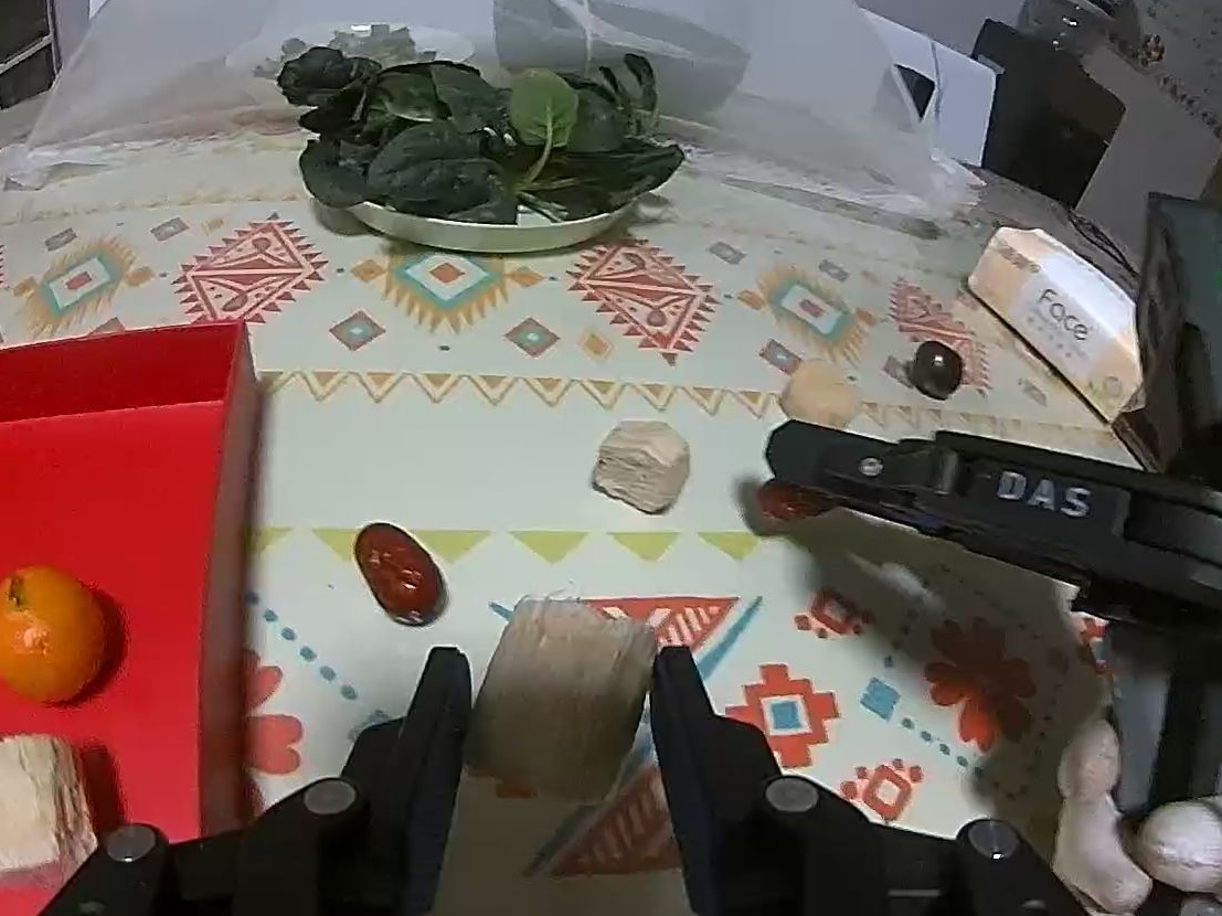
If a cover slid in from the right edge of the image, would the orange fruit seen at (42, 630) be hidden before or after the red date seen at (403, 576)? after
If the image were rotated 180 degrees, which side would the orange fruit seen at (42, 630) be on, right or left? right
